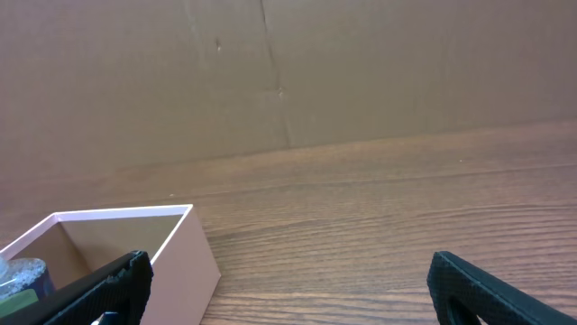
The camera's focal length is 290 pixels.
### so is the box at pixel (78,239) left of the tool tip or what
yes

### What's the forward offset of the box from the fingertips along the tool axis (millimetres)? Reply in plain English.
That'd be 205 mm.

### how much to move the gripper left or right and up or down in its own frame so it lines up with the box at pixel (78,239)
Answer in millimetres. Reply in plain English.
Move 251 mm left and 160 mm down.

